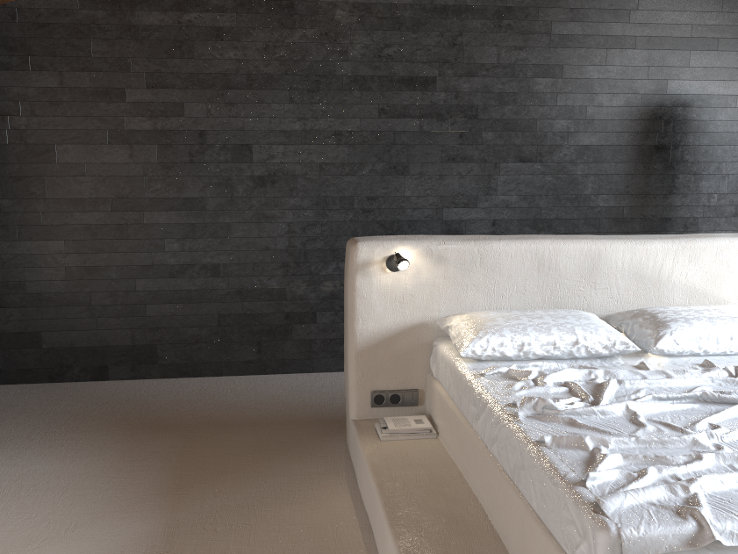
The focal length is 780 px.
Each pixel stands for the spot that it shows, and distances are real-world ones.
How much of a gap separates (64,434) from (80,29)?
7.99ft

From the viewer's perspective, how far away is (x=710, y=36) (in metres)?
5.43

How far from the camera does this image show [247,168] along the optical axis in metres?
5.05

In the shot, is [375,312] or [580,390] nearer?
[580,390]

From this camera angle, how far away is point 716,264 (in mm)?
4089

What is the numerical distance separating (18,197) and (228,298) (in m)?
1.46

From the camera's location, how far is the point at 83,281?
4.99 m

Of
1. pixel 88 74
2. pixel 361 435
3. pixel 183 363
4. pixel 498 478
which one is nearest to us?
pixel 498 478

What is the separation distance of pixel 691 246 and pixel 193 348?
3.12 m

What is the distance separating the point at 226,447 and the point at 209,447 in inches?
3.7

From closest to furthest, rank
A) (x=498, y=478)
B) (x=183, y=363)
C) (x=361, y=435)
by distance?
(x=498, y=478) < (x=361, y=435) < (x=183, y=363)

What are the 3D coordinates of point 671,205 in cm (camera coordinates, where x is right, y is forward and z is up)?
(215, 561, 50)

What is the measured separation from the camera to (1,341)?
16.3 feet

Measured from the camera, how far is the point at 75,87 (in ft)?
15.7

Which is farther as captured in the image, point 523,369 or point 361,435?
point 361,435

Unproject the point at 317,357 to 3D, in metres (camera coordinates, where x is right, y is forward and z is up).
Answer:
(-0.36, 5.36, -0.56)

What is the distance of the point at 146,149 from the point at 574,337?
9.59 feet

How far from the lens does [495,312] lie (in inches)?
147

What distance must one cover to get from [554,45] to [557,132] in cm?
57

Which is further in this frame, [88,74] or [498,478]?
[88,74]

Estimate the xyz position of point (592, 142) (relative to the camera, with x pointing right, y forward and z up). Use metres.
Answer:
(1.54, 5.43, 0.92)

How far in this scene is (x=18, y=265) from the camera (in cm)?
491

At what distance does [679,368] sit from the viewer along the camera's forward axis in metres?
3.45
